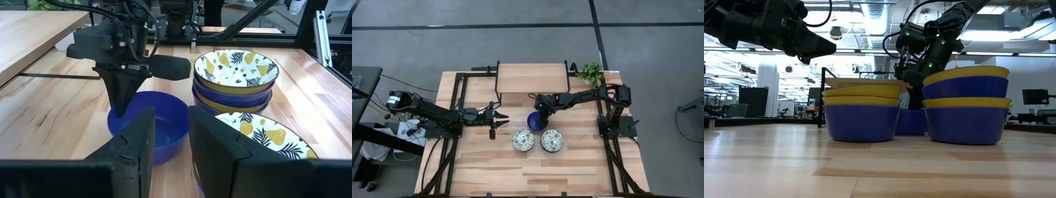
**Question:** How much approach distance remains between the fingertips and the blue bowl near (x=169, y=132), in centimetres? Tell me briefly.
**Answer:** 17.6 centimeters or so.

